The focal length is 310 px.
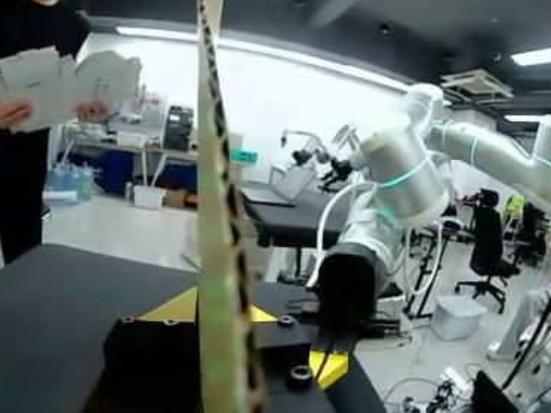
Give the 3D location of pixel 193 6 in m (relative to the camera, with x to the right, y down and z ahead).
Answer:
(-1.080, -2.918, 3.779)

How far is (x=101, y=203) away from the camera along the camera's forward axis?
3.525m

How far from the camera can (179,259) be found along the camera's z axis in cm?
257.2

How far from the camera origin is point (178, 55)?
13.981 feet

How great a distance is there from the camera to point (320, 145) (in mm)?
2236

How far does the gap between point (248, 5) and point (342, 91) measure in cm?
211.7

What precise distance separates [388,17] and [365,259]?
189.15 inches

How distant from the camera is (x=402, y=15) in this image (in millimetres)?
3718

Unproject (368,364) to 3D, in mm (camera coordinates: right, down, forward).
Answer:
(577, 916, 1608)

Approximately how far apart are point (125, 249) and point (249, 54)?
358.7cm

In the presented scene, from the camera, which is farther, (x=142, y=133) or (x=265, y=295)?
(x=142, y=133)

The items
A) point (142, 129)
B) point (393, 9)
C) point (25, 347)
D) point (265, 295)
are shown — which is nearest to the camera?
point (25, 347)

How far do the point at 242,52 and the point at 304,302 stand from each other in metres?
4.848

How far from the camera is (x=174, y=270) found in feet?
2.238

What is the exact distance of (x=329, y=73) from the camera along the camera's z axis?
16.115ft

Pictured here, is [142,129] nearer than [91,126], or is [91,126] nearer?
[91,126]

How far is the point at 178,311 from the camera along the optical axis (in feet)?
0.304

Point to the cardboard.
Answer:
(221, 199)
